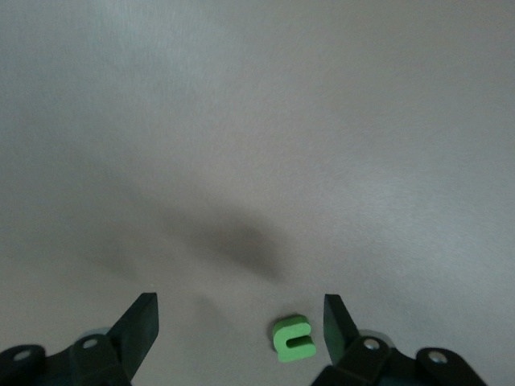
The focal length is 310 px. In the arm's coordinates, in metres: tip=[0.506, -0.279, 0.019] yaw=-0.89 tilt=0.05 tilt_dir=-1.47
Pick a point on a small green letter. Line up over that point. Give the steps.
Small green letter: pixel (294, 345)
Where the gripper would land: (241, 293)
Error right in the picture ≈ 0.031 m
Error up in the picture ≈ -0.033 m
Picture right, in the arm's axes = (cos(yaw), sin(yaw)) = (cos(-0.89), sin(-0.89)) = (0.629, -0.777)
Picture up, in the arm's axes = (-sin(yaw), cos(yaw)) = (0.777, 0.629)
Move = error right · picture right + error up · picture up = 0.031 · (0.629, -0.777) + (-0.033) · (0.777, 0.629) = (-0.006, -0.045) m
Target = tip + move = (0.506, -0.279) + (-0.006, -0.045) = (0.500, -0.324) m
Distance to move = √((-0.006)² + (-0.045)²) = 0.045 m
Lined up before moving (within 0.02 m)? 0.045 ≥ 0.02, so no
